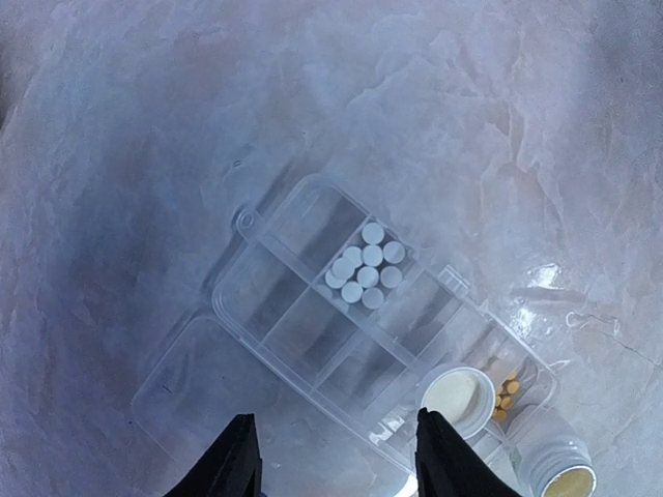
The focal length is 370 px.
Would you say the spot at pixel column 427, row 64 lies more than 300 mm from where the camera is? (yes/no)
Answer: no
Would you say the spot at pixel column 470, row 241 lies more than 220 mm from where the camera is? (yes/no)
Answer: no
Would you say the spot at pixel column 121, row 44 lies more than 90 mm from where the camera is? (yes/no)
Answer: yes
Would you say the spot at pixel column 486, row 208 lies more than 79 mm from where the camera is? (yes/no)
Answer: yes
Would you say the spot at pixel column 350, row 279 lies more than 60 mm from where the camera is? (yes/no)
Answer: yes
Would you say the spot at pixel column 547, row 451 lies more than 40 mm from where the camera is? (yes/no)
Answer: yes
